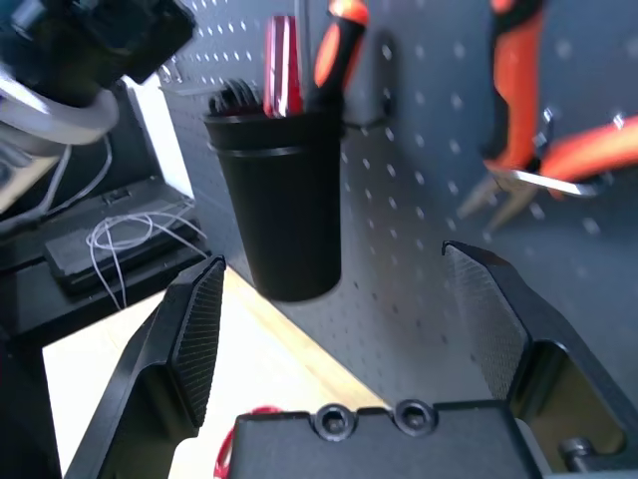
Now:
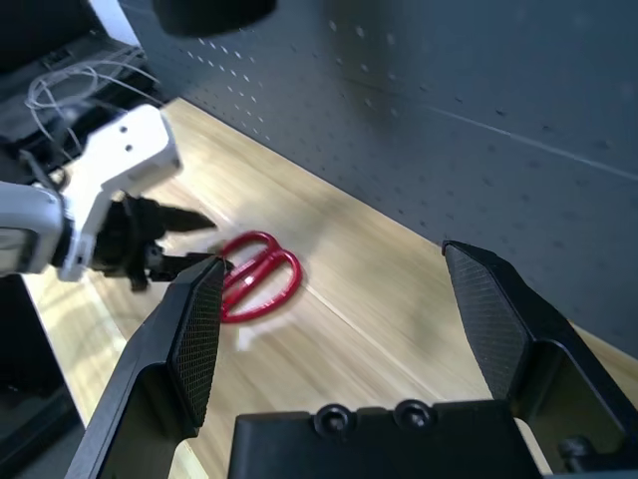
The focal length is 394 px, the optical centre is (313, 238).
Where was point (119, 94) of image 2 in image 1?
[167, 242]
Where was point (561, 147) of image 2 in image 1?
hidden
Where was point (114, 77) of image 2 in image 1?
[166, 227]
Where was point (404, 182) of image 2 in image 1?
[426, 398]
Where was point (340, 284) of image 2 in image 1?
out of view
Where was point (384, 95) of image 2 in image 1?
[414, 328]
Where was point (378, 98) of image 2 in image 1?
[409, 328]
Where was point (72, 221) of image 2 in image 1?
hidden
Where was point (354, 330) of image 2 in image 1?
out of view
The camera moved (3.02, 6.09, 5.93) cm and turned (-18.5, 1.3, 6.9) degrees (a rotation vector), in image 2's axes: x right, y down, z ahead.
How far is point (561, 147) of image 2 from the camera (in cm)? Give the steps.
Same point in image 1: hidden, so can't triangulate
Depth: about 21.8 cm
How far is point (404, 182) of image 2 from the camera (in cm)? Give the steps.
Same point in image 1: (426, 398)
Lens distortion: small
With the camera's turn undone = (426, 398) rotated by (18.5, -1.3, -6.9) degrees = (419, 250)
Parallax in y = 250 - 182 = 68 px
Pixels from centre = 250 - 238 = 12 px
Depth = (focal length * move down - pixels from centre * move ahead) / parallax = (394 * 6.09 - 12 * 5.93) / 68 = (2399.46 - 71.16) / 68 = 2328.3 / 68 = 34.2 cm
